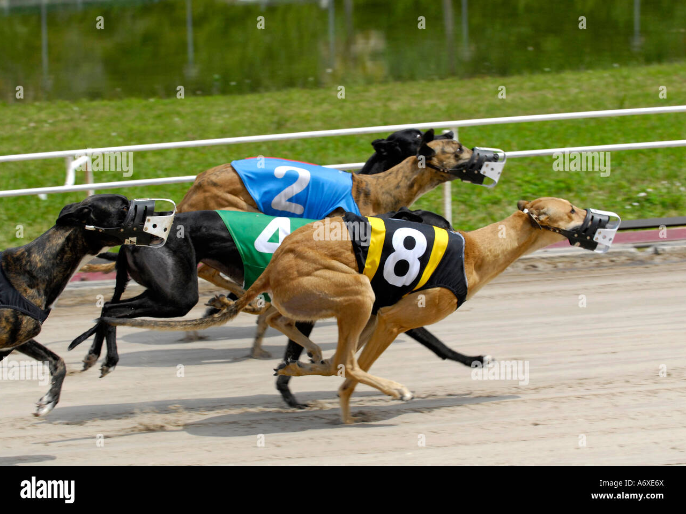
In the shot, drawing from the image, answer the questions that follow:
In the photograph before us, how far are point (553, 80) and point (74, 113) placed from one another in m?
7.26

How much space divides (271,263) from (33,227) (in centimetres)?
509

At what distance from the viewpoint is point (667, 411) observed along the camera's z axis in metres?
4.50

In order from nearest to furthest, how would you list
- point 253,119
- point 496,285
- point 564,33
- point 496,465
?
point 496,465
point 496,285
point 253,119
point 564,33

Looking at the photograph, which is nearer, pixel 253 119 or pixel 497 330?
pixel 497 330

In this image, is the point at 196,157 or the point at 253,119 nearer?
the point at 196,157

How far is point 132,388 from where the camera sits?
5420mm

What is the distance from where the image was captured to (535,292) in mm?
6986

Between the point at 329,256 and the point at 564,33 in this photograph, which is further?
the point at 564,33

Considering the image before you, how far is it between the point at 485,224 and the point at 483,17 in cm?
1038

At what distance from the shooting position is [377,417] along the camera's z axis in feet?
15.6

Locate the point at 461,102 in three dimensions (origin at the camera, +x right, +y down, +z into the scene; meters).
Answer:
(1.72, -2.24, 12.63)

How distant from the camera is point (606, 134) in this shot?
10.3m

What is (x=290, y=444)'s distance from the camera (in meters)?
4.40

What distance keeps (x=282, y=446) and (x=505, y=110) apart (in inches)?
336

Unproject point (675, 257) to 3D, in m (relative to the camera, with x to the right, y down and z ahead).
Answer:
(2.92, 0.00, 7.65)

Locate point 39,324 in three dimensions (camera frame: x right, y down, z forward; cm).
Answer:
(-151, 34, 433)

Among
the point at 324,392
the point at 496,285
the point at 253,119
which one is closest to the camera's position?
the point at 324,392

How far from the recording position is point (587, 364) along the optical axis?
17.5ft

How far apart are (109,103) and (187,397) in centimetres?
923

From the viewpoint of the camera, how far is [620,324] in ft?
20.0

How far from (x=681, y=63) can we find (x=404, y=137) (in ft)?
30.9

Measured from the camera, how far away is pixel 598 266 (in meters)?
7.56
